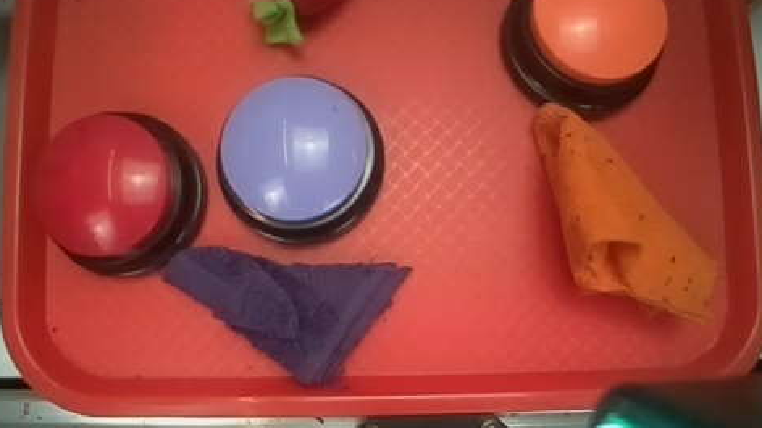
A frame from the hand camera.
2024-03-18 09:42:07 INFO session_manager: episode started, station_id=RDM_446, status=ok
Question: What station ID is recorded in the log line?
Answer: RDM_446

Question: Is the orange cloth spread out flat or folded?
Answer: Folded

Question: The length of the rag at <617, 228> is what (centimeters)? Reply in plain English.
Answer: My estimate is 11.2 cm.

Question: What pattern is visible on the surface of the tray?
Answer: The tray has a raised, woven-looking crisscross pattern.

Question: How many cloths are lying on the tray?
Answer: Two cloths

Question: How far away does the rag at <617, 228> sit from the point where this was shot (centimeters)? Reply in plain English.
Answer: Somewhere near 22.7 cm.

